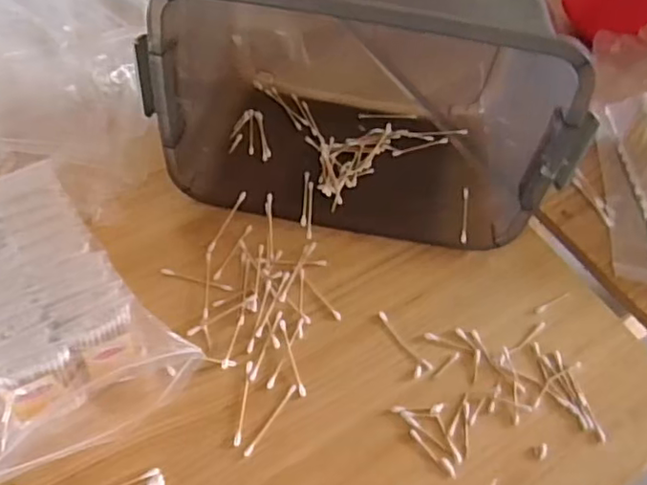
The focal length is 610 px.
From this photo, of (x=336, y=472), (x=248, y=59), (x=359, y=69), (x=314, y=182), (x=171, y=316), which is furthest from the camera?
(x=359, y=69)

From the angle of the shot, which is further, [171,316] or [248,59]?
[248,59]

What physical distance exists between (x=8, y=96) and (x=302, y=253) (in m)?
0.364

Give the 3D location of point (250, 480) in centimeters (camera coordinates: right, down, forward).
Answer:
(-5.9, 19.0, 50.6)

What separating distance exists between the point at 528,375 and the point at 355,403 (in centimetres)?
16.7

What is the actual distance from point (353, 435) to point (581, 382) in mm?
222

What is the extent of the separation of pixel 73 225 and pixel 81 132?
0.140m

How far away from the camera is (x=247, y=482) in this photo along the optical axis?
1.655ft

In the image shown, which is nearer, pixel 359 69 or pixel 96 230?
pixel 96 230

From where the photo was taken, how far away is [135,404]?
53.2cm

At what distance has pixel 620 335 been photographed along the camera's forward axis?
59.8 centimetres

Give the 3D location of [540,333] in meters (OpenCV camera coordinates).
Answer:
(0.212, 0.087, 0.601)

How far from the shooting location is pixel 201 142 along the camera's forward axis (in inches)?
25.72

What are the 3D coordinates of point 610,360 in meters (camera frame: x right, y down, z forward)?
(0.273, 0.110, 0.586)

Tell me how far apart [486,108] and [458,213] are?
155mm

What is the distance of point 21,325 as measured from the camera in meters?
0.484

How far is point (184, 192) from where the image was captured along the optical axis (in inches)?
24.92

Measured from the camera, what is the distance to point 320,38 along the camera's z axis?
0.809m

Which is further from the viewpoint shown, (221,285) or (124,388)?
(221,285)

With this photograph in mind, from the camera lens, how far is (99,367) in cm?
50.8

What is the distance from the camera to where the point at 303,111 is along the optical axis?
72.9 centimetres

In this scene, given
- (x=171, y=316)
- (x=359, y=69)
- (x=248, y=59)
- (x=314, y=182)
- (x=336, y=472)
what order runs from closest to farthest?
(x=336, y=472)
(x=171, y=316)
(x=314, y=182)
(x=248, y=59)
(x=359, y=69)

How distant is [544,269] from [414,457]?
249 millimetres
